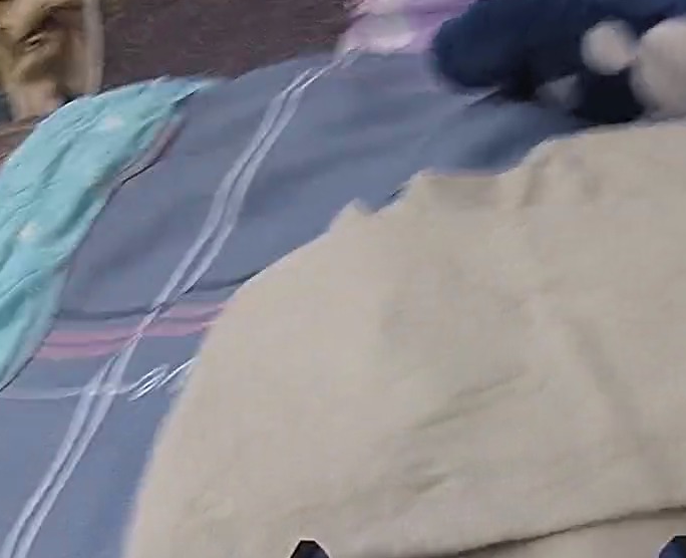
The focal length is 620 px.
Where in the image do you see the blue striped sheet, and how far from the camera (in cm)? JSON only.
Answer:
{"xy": [104, 442], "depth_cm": 26.8}

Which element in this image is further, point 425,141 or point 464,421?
point 425,141

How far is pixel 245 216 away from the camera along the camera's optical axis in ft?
1.34

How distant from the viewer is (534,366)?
0.566ft

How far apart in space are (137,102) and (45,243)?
0.19 meters

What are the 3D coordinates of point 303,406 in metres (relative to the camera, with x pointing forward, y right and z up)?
(0.187, -0.013, -0.038)

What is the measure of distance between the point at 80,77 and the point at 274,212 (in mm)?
804

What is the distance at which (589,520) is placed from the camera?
125 millimetres

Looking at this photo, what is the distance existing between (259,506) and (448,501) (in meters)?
0.05

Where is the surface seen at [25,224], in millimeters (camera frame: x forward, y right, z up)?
(447, -255, 53)

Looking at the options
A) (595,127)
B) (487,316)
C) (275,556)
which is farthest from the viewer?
(595,127)

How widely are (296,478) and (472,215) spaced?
0.434 ft

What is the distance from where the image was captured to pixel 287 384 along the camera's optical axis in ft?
0.65

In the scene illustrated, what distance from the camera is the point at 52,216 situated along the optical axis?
0.45m

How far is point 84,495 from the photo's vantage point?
0.793 ft

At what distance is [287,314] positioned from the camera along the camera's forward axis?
22.8 cm

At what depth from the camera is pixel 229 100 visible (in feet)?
1.72

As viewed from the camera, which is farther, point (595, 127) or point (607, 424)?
point (595, 127)
